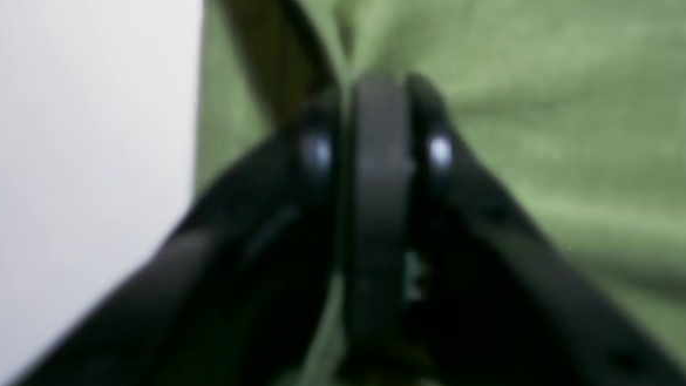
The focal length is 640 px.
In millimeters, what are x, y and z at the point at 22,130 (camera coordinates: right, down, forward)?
(-66, -13, 133)

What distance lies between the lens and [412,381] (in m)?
0.114

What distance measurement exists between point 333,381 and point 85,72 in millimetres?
82

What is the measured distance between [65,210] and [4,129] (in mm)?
22

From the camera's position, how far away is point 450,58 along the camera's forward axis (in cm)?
12.8

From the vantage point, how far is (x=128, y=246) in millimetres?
127

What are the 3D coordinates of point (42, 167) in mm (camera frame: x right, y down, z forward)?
(-61, -5, 131)

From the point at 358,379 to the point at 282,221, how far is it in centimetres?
4.0

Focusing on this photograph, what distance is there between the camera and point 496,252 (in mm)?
80

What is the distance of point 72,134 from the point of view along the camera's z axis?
0.132 meters

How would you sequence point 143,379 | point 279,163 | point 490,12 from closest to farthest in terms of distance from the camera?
point 143,379 < point 279,163 < point 490,12

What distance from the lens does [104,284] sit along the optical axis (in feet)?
0.414

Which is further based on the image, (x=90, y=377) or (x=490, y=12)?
(x=490, y=12)

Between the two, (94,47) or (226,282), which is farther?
(94,47)

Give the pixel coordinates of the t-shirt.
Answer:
[649,113]

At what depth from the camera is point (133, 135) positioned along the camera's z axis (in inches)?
5.19

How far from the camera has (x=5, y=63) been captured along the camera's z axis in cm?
13.6

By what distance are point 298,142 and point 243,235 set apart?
0.90 inches
